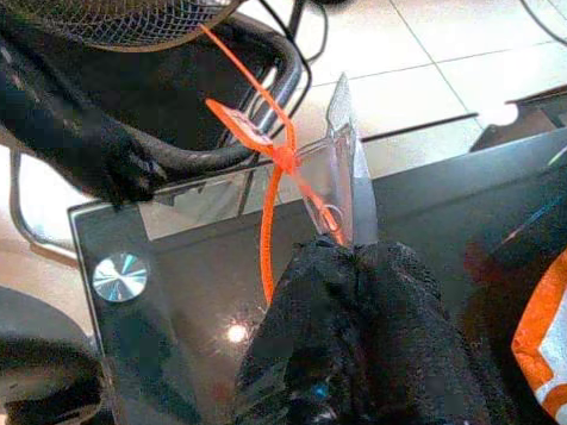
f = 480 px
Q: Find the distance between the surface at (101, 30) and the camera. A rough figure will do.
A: That's 43 centimeters.
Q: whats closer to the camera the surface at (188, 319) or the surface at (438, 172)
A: Looks like the surface at (188, 319).
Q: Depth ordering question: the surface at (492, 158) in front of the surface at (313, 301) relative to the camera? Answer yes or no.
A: no
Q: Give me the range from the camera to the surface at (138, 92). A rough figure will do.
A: Approximately 53 centimeters.
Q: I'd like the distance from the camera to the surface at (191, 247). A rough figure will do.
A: Roughly 30 centimeters.
